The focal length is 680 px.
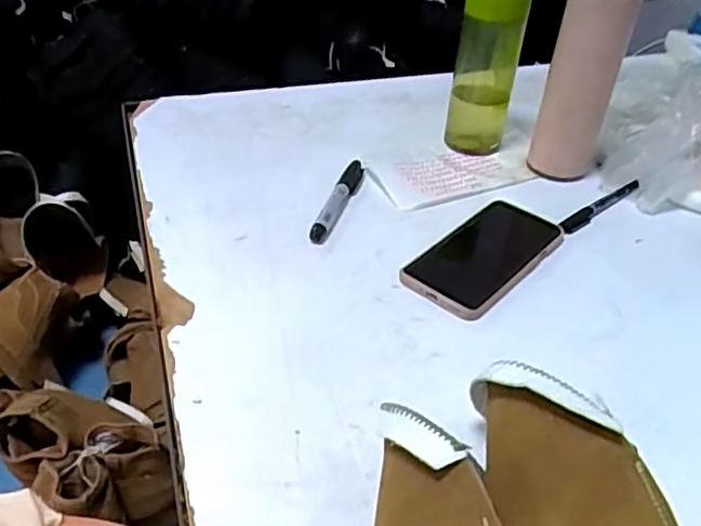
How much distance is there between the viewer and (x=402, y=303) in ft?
1.86

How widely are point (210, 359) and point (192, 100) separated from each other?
0.47 metres

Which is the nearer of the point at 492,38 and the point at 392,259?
the point at 392,259

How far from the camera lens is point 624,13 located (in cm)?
65.2

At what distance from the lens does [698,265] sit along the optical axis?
0.66 meters

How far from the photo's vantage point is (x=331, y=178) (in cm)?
68.4

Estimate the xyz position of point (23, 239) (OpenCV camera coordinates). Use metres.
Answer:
(-0.706, -0.050, 1.428)

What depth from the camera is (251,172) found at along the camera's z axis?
713 millimetres

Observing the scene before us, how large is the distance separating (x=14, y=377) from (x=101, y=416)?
0.24 meters

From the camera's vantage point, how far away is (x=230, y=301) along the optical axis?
55.8 cm

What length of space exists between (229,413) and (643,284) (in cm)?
39.1

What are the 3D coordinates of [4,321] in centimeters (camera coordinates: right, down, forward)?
(-66.0, 11.3, 126.3)

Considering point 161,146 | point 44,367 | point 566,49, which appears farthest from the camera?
point 44,367

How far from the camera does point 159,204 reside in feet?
2.15

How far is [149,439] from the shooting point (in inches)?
42.79

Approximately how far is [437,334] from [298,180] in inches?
9.57

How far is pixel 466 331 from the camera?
545 millimetres

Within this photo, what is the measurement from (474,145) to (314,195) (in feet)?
0.77

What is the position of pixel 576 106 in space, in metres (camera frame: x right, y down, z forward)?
(0.236, -0.164, 0.719)

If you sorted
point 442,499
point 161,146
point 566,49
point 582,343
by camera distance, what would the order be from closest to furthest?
point 442,499
point 582,343
point 566,49
point 161,146

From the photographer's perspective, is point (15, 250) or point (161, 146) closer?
point (161, 146)

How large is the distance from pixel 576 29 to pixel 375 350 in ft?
1.26

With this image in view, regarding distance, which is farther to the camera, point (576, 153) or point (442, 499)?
point (576, 153)
